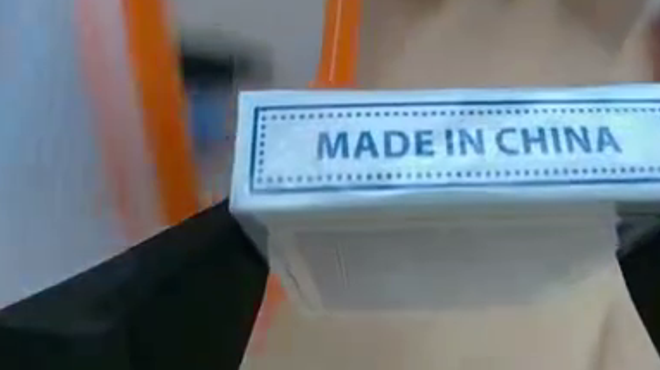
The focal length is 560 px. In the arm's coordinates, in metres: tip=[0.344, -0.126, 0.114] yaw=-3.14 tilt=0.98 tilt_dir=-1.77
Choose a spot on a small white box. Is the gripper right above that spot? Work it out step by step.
Small white box: pixel (464, 193)
Where the gripper would land: (433, 218)
Gap right in the image ≈ -0.009 m, ignoring height (the point only appears right of the landing spot because of the viewpoint)
Gap up in the image ≈ -0.013 m, ignoring height (the point only appears above the landing spot because of the viewpoint)
Image right, in the arm's axes = (cos(yaw), sin(yaw)) = (cos(-3.14), sin(-3.14)) = (-1.000, -0.002)
Image up, in the arm's axes = (-sin(yaw), cos(yaw)) = (0.002, -1.000)
Move = gap right × image right + gap up × image up = -0.009 × (-1.000, -0.002) + (-0.013) × (0.002, -1.000) = (0.009, 0.013) m
Goal = tip + move = (0.344, -0.126) + (0.009, 0.013) = (0.353, -0.113) m
Length of the move = √(0.009² + 0.013²) = 0.016 m
Lined up (within 0.02 m)? 0.016 < 0.02, so yes
